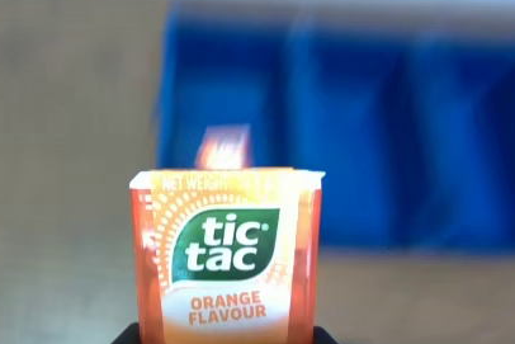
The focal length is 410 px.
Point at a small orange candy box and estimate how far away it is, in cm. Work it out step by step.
Position in the image: (225, 222)
Edge pixels: (138, 298), (313, 298)
Size in the image = 313 - 138 = 175 px
True size: about 3.5 cm
Depth = focal length * true size / size in the image = 410 * 3.5 / 175 = 8.2 cm
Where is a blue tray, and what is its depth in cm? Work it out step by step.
Position in the image: (420, 118)
Edge pixels: (368, 247), (383, 37)
Size in the image = sqrt((383 - 368)^2 + (247 - 37)^2) = 211 px
True size: about 16.7 cm
Depth = focal length * true size / size in the image = 410 * 16.7 / 211 = 32.5 cm
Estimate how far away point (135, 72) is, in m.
0.371
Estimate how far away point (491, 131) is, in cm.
36.7
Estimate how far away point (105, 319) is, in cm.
29.7
